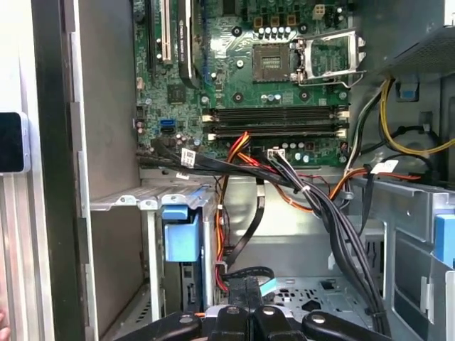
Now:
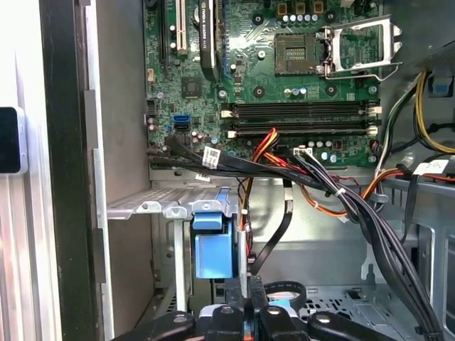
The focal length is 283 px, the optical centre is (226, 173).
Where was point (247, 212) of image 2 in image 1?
[222, 207]
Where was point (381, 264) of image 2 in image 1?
[336, 255]
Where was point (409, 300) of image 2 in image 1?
[358, 285]
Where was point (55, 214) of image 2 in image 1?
[46, 206]
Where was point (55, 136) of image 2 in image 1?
[46, 140]
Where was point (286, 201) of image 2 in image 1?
[258, 197]
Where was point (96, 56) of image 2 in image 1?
[80, 73]
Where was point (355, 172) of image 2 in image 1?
[327, 171]
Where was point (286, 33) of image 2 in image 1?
[263, 44]
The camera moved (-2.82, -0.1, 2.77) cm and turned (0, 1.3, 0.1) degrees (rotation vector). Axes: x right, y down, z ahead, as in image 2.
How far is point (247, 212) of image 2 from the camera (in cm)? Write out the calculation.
Same point in image 1: (222, 207)
Lens distortion: small
Without the rotation = (222, 207) rotated by (0, -1.3, -0.1) degrees = (216, 207)
Shift in x = 216 − 247 = -31 px
Pixels from centre = 216 − 226 = -10 px
Depth = (focal length × move right − pixels from centre × move ahead) ÷ shift = (283 × (-2.82) − (-10) × 2.77) ÷ (-31) = (-798.06 − (-27.7)) ÷ (-31) = -770.36 ÷ (-31) = 24.9 cm
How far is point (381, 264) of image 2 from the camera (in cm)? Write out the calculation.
Same point in image 1: (336, 255)
Lens distortion: small
Without the rotation = (336, 255) rotated by (0, -1.3, -0.1) degrees = (329, 254)
Shift in x = 329 − 381 = -52 px
Pixels from centre = 329 − 226 = 103 px
Depth = (focal length × move right − pixels from centre × move ahead) ÷ shift = (283 × (-2.82) − 103 × 2.77) ÷ (-52) = (-798.06 − 285.31) ÷ (-52) = -1083.37 ÷ (-52) = 20.8 cm
